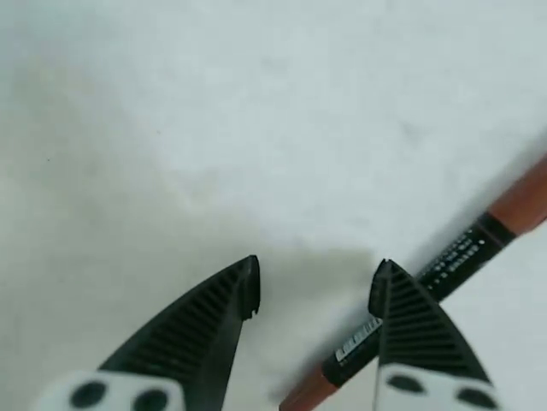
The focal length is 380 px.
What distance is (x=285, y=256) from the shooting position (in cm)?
14.6

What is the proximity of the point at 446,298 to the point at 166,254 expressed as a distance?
0.348 ft

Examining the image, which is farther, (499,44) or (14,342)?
(14,342)

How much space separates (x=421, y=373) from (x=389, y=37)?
3.84 inches

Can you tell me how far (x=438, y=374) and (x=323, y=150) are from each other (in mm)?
79

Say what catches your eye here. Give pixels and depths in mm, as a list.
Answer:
- reddish-brown pencil (445, 257): 131 mm

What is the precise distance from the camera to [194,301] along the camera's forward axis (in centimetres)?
10.6

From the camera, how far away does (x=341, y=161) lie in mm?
134

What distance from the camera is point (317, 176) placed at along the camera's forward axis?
137mm

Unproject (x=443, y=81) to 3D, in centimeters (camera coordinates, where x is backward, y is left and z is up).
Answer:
(-12.3, -5.1, 4.0)

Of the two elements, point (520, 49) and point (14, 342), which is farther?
point (14, 342)

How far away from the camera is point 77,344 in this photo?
16.9 cm

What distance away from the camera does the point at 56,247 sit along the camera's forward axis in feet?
0.51

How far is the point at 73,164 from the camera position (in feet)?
0.47

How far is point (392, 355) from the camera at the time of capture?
85mm

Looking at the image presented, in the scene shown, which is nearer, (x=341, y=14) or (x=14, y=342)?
(x=341, y=14)

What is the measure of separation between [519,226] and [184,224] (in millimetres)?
114

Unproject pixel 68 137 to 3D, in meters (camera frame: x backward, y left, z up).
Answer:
(-0.142, 0.079, 0.025)
